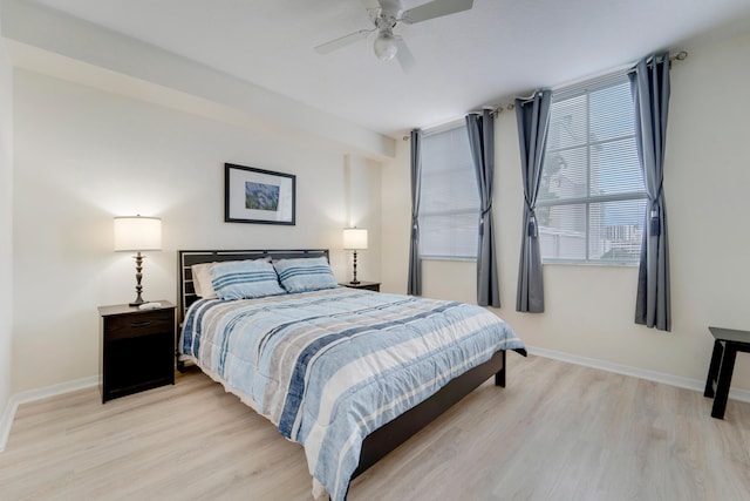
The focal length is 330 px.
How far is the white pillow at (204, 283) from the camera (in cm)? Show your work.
Endpoints: (202, 263), (206, 299)
Physical size ≈ 34.0 cm
Apparent size = √((206 − 202)² + (299 − 263)²) = 36 px
Depth = focal length × physical size ÷ apparent size = 330 × 34.0 ÷ 36 = 311.7 cm
